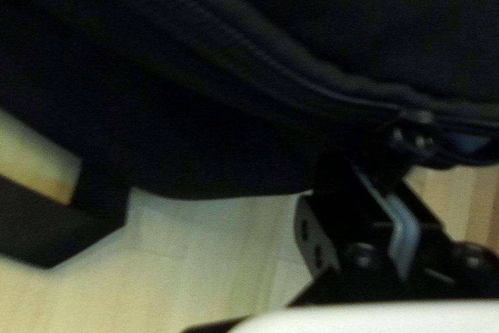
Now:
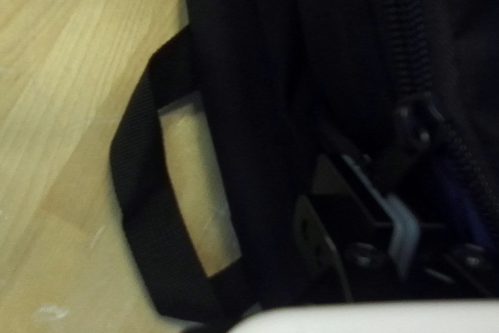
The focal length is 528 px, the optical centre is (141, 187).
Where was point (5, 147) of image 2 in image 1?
out of view
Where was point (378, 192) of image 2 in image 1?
on the gripper
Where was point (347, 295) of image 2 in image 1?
on the gripper
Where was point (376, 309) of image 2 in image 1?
on the gripper
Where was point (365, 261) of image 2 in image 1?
on the gripper
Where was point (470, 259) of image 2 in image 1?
on the gripper
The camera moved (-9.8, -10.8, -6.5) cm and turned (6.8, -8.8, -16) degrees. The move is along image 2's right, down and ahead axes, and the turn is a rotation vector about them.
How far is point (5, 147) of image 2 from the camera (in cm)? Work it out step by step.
In image 1: out of view, so can't triangulate
Depth by eye ≈ 20.1 cm
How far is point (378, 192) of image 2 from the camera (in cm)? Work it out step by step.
In image 1: it moves with the camera, so can't triangulate
Depth by eye ≈ 14.7 cm
